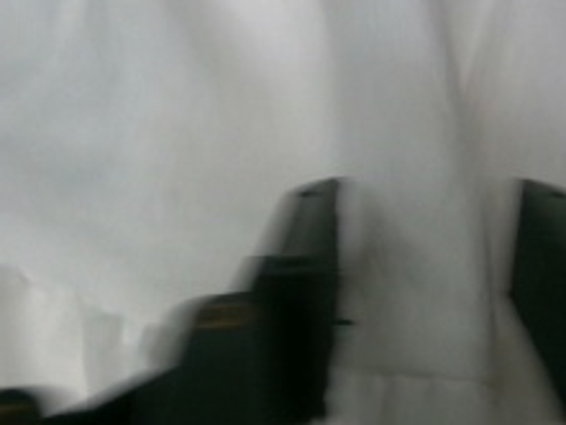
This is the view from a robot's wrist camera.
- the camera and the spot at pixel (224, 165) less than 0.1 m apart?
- nope
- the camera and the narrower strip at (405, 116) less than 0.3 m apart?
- yep
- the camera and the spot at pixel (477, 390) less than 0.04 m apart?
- nope
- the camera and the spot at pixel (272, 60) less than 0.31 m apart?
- yep
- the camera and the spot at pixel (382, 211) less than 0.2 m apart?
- yep
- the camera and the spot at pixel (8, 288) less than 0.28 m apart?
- yep
